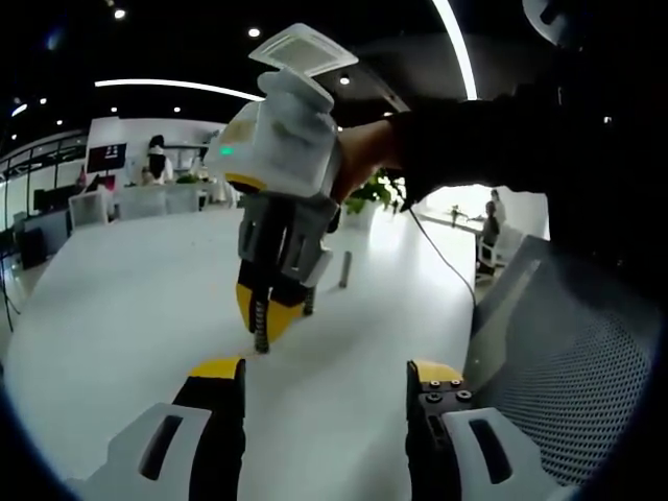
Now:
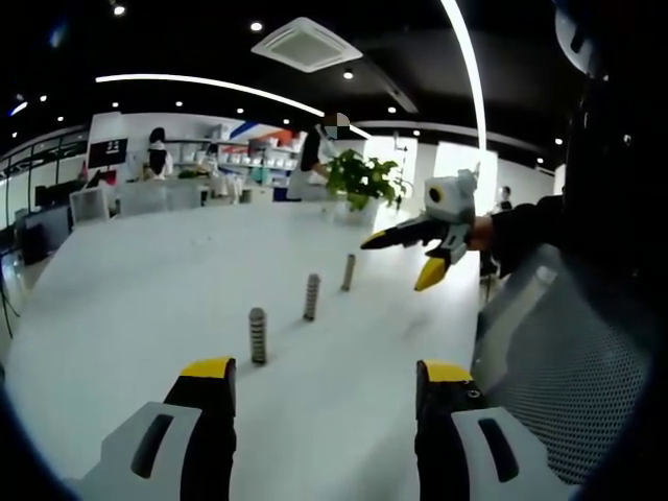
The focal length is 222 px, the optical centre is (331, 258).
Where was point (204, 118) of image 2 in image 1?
[201, 124]
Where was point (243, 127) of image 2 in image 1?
hidden
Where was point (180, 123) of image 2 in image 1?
[178, 129]
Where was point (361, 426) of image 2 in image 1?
[359, 413]
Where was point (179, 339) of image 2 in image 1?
[180, 333]
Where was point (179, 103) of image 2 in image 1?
[177, 109]
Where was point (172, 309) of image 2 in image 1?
[174, 306]
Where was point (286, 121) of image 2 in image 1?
hidden
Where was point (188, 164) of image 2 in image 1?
[186, 170]
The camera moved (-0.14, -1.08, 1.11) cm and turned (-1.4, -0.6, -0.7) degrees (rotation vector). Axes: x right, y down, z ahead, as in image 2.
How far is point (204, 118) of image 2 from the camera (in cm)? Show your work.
Same point in image 1: (201, 124)
Lens distortion: too large to triangulate
Depth ≈ 333.8 cm
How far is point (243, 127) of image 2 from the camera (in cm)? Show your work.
Same point in image 1: hidden, so can't triangulate
Depth ≈ 396.4 cm
